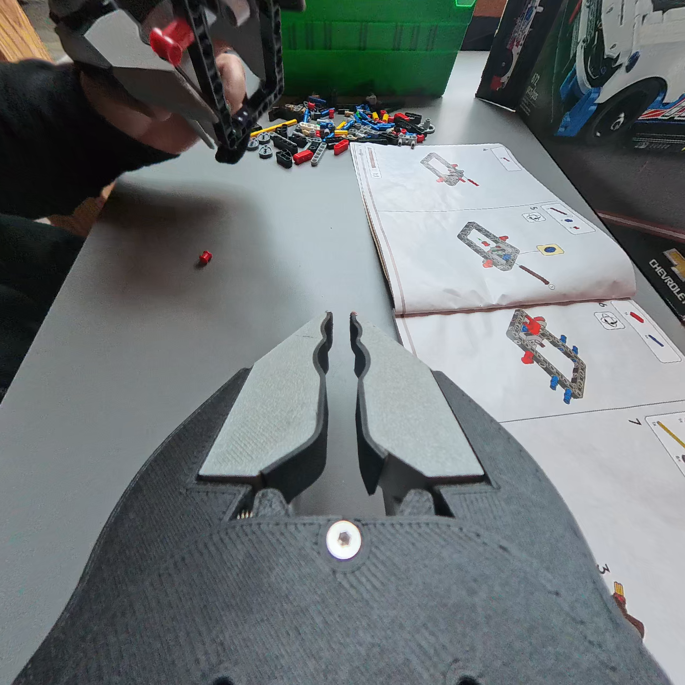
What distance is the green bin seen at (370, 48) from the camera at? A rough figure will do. roughly 384 millimetres
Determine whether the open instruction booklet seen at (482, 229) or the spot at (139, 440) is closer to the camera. the spot at (139, 440)
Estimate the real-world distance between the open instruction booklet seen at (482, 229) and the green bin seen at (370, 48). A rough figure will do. roughly 325 millimetres
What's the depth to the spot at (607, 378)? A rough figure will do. roughly 187 millimetres
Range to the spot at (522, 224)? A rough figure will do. roughly 267 millimetres
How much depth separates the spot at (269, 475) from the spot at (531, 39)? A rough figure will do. roughly 304 millimetres
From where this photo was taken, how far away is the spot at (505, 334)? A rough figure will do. roughly 204 millimetres
